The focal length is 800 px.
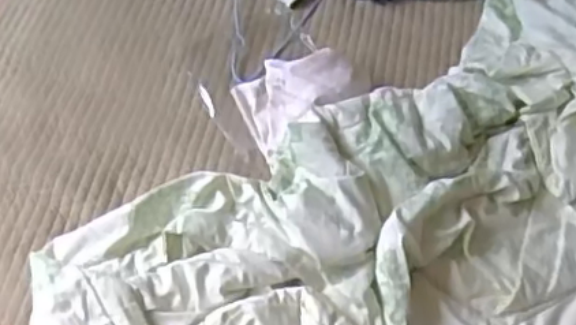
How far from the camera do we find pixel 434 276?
1.082 m

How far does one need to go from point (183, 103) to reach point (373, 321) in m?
0.429

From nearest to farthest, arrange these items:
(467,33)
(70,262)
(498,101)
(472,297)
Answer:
(70,262), (472,297), (498,101), (467,33)

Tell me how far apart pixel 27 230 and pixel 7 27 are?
37.3 centimetres

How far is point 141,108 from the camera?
1.184 metres

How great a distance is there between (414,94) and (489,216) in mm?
203

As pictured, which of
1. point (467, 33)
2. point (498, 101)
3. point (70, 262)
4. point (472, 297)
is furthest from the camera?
point (467, 33)

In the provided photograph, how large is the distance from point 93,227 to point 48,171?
0.418ft

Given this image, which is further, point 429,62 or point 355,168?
point 429,62

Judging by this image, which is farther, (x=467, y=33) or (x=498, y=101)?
(x=467, y=33)

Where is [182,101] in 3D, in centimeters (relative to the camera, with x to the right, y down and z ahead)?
(-16.0, -9.2, 120.0)

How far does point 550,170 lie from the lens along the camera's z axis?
47.08 inches

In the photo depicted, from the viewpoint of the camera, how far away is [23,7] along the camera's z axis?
4.158ft

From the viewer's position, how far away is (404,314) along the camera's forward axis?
1.013 metres

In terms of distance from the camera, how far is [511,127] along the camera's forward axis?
3.987ft

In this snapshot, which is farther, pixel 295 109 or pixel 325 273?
pixel 295 109

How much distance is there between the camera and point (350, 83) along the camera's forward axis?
118.5 centimetres

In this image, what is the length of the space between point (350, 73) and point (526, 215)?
316 mm

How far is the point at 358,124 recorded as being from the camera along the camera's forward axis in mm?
1130

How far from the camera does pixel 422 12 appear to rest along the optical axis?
4.543 feet

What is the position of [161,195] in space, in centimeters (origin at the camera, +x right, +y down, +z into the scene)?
(-16.8, 4.5, 105.8)

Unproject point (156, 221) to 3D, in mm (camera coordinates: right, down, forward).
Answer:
(-173, 78, 1049)

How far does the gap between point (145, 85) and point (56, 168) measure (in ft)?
0.640
